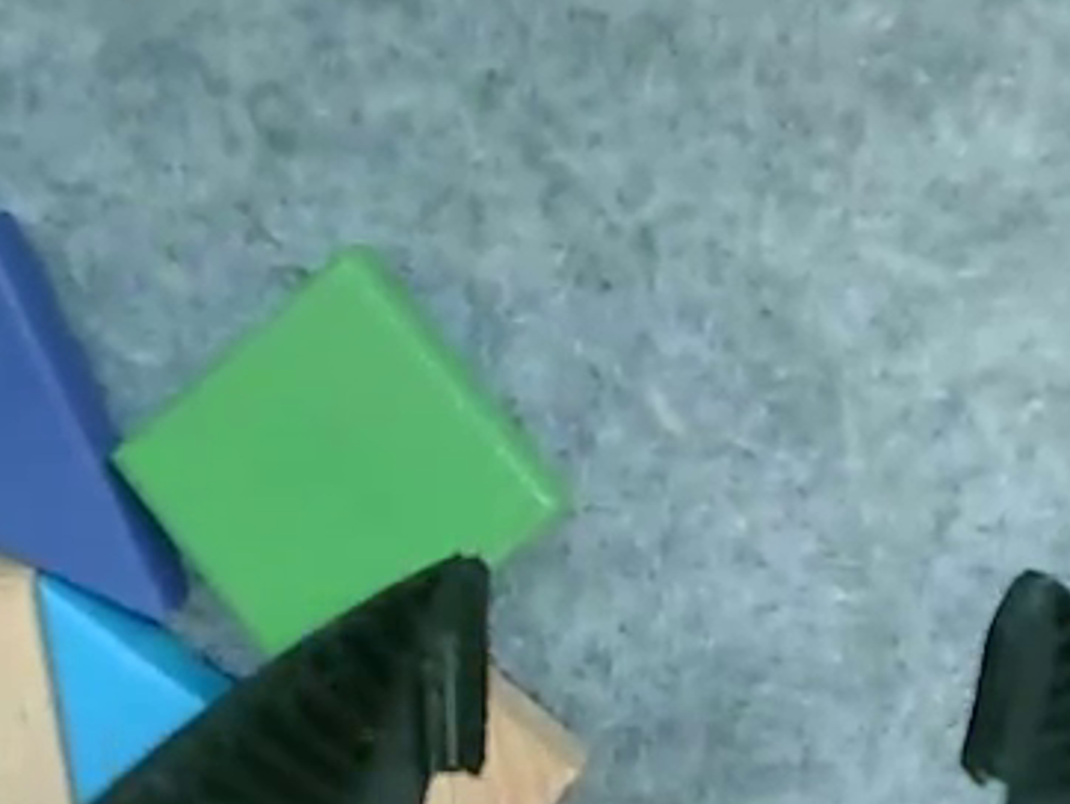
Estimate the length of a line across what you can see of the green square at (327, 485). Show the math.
Actual span ~ 3.6 cm
Endpoints: (206, 586), (466, 370)
Span in the image = sqrt((466 - 206)**2 + (586 - 370)**2) = 338 px
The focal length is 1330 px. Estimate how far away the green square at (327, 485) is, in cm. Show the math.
Distance = focal length * actual span / span in the image = 1330 * 3.6 / 338 = 14.2 cm
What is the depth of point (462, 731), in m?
0.115
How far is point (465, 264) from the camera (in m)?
0.143
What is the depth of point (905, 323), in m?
0.141
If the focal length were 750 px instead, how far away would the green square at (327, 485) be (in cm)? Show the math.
Distance = focal length * actual span / span in the image = 750 * 3.6 / 338 = 8.0 cm
